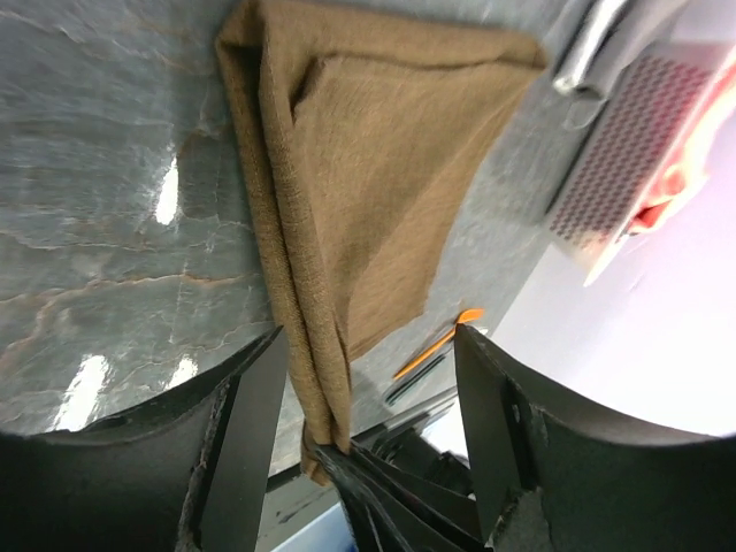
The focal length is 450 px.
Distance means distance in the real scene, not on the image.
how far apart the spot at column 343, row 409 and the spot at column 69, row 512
~17.8cm
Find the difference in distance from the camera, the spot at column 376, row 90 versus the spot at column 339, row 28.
~3.4cm
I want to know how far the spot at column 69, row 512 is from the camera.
~4.9cm
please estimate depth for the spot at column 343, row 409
~22.2cm
